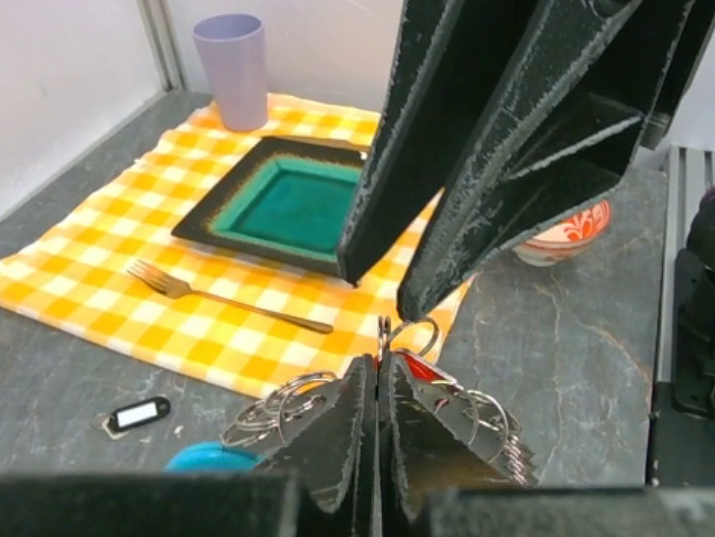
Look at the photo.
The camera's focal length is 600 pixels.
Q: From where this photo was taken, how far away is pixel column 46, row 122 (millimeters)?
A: 764 millimeters
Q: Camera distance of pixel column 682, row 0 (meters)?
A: 0.130 meters
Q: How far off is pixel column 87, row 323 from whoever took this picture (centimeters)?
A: 55.7 centimeters
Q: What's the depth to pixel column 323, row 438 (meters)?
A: 0.093 meters
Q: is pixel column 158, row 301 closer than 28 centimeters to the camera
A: No
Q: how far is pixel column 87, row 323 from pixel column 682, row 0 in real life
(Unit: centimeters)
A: 54.5 centimeters
